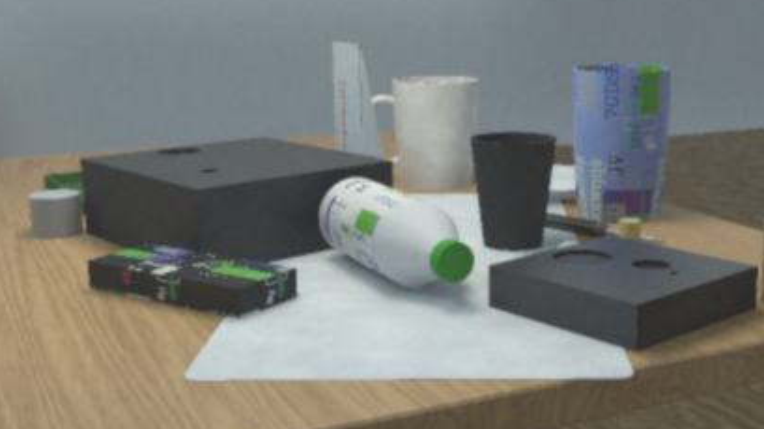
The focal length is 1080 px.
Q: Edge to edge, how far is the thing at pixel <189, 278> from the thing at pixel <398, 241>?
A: About 60 millimeters.
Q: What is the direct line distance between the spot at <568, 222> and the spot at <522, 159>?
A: About 116 millimeters.
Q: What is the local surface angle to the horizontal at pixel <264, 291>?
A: About 89 degrees.
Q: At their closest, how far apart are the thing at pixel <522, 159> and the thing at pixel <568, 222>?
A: About 38 millimeters.
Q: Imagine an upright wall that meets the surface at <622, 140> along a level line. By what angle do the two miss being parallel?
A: About 2 degrees.
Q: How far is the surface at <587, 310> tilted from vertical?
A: About 0 degrees.
